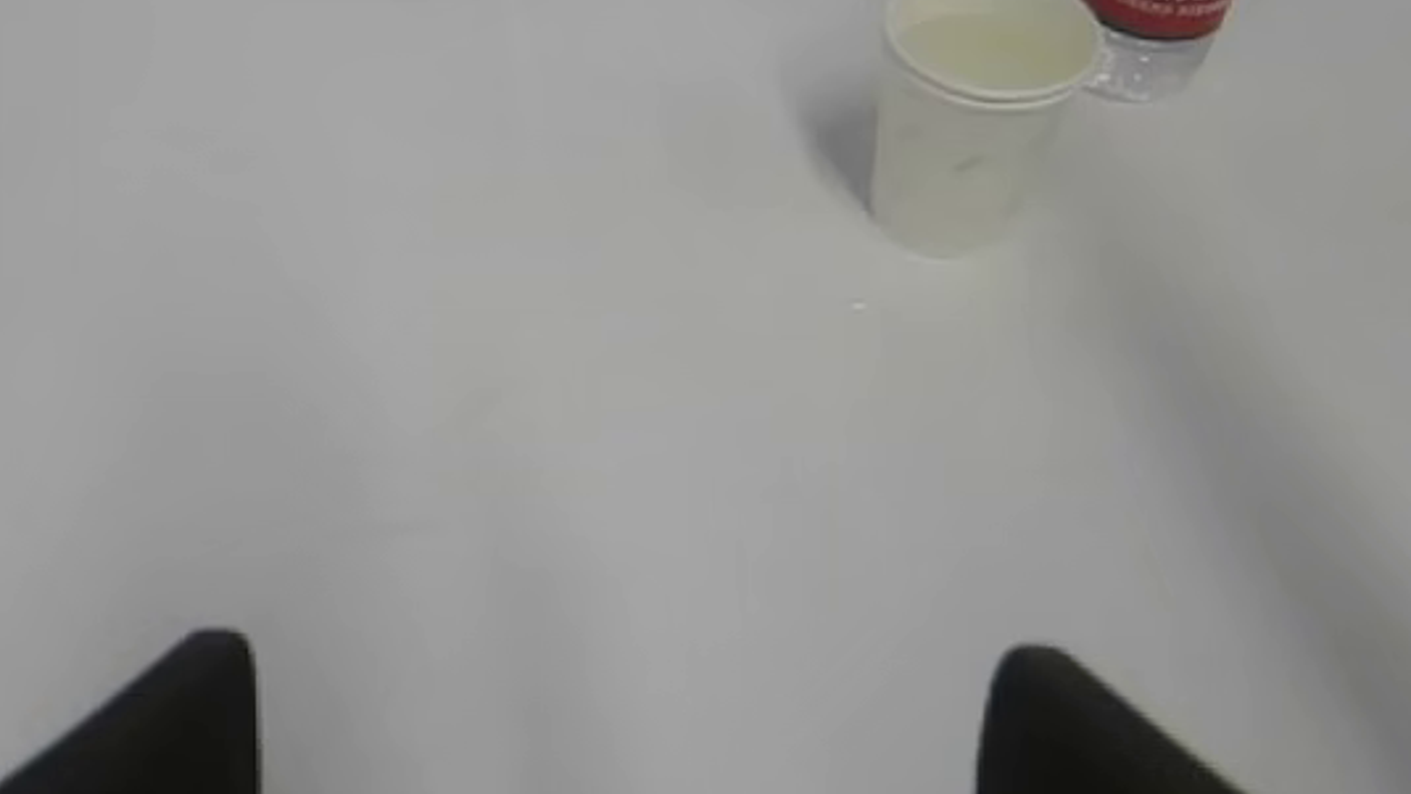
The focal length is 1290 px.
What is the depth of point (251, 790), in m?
0.118
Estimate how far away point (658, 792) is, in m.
0.350
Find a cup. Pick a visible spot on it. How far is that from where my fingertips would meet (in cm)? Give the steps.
Where the fingertips would meet: pixel (631, 699), depth ≈ 12.0 cm
Cup: pixel (990, 43), depth ≈ 44.0 cm
Ahead = object depth - fingertip depth = 44.0 - 12.0 = 32.0 cm
Right of the fingertips ≈ 12.7 cm
Down from the fingertips ≈ -13.8 cm
Total distance = sqrt(ahead^2 + right^2 + down^2) = sqrt(32.0^2 + 12.7^2 + (-13.8)^2) = 37.1 cm
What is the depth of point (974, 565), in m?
0.396
